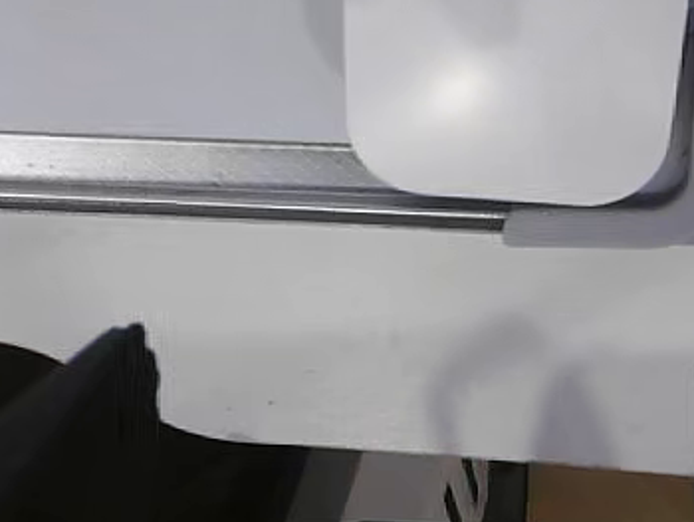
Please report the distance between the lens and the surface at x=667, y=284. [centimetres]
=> I'd say 22.7 cm.
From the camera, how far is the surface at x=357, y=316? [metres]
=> 0.246 m or so.
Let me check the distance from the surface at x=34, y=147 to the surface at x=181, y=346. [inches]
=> Looks like 2.4 in.
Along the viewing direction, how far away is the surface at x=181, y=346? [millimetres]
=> About 259 mm.
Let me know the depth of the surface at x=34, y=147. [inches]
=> Roughly 9.2 in.
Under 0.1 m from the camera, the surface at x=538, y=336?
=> No.
